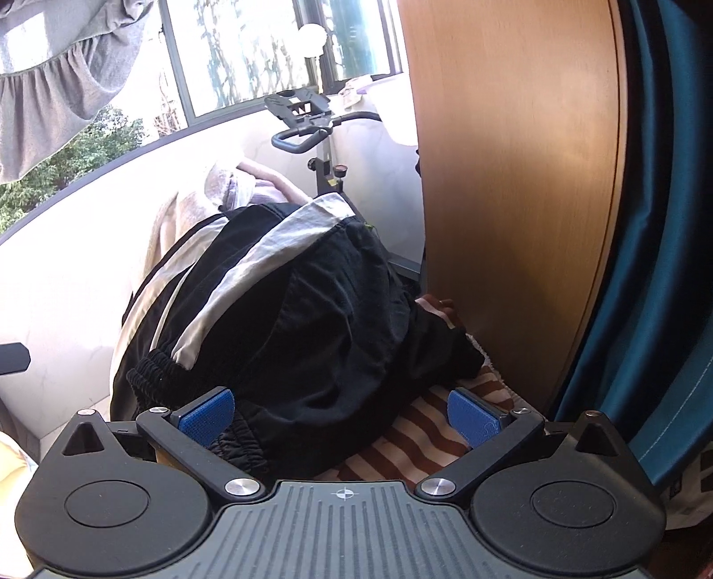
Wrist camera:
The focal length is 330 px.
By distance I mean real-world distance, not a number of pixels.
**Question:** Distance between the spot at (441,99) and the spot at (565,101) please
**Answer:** 0.163m.

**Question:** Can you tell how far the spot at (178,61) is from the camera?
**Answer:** 1.058m.

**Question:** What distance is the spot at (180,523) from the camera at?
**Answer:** 0.042m.

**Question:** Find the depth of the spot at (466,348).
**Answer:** 0.389m.

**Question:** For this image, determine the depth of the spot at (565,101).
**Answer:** 0.206m.

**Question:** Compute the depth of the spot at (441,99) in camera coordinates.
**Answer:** 0.329m.

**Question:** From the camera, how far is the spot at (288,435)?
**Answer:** 0.250m.

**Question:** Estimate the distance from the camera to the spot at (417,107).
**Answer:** 0.366m.

